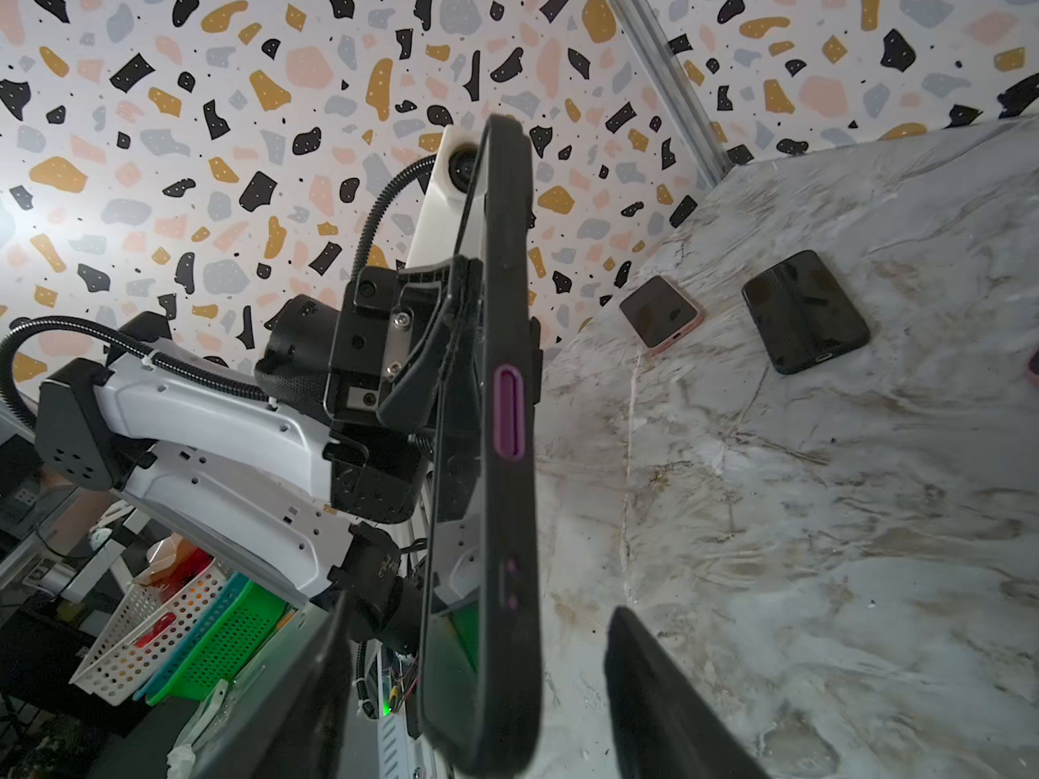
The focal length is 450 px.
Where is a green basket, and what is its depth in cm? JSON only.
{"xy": [243, 628], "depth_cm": 77.5}
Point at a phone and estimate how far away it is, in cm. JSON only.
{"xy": [809, 324], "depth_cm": 41.9}
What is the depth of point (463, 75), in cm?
67.9
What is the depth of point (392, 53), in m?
0.654
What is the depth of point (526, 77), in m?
0.697
